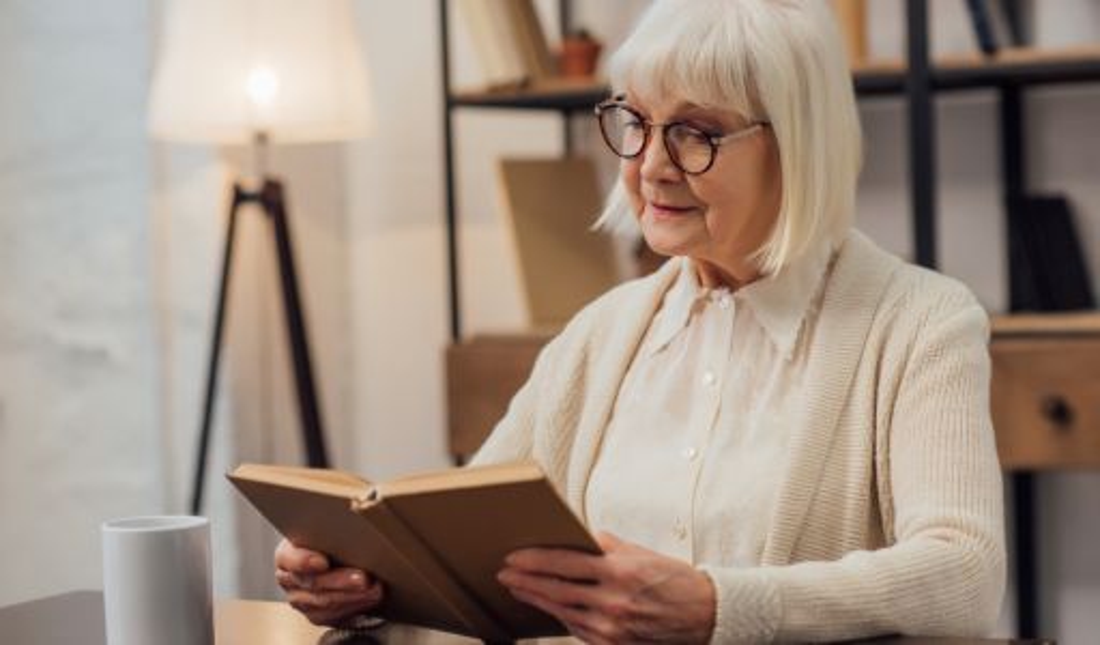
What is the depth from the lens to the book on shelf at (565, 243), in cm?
332.8
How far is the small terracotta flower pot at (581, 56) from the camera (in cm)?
326.4
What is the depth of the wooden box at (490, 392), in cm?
322.3
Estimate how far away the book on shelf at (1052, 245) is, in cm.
302.0
